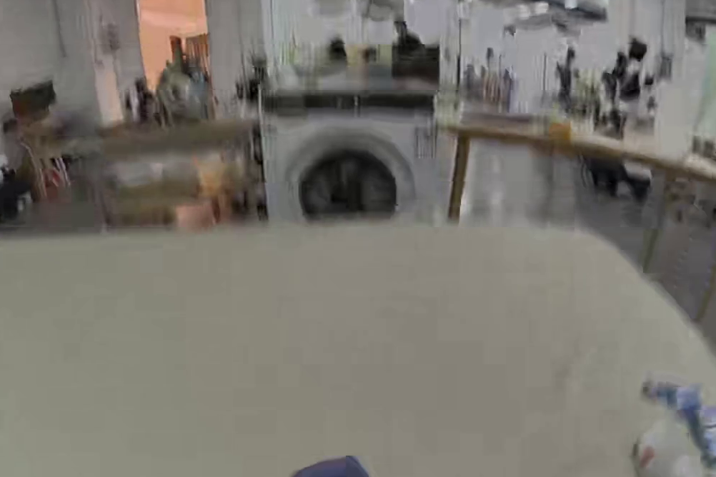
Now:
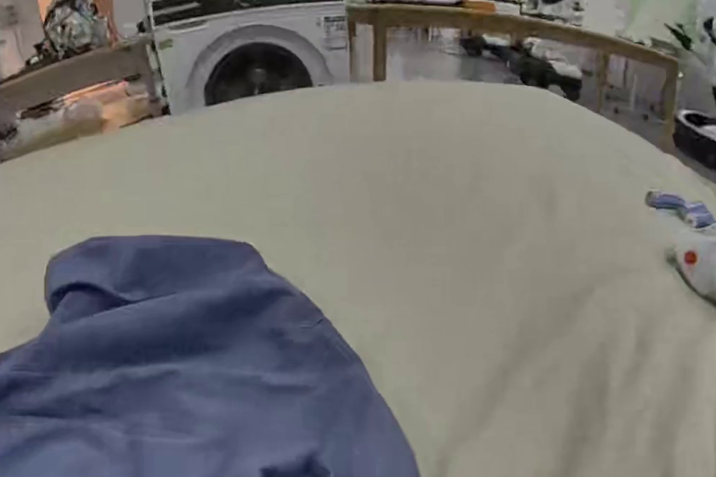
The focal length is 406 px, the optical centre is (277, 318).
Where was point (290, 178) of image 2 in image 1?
[373, 341]
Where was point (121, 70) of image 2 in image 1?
[221, 142]
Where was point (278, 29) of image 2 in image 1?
[372, 135]
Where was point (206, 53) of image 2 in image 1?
[306, 149]
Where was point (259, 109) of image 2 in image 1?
[351, 240]
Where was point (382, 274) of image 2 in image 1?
[424, 449]
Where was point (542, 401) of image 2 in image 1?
out of view
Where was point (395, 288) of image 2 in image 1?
[430, 461]
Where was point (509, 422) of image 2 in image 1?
out of view
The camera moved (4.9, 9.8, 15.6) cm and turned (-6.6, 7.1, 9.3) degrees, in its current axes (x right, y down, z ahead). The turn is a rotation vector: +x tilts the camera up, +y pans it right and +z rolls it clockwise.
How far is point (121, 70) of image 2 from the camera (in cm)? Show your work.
In image 1: (221, 142)
Lens distortion: too large to triangulate
Depth ≈ 120.2 cm
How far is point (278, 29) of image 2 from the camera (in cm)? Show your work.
In image 1: (372, 135)
Lens distortion: too large to triangulate
Depth ≈ 102.5 cm
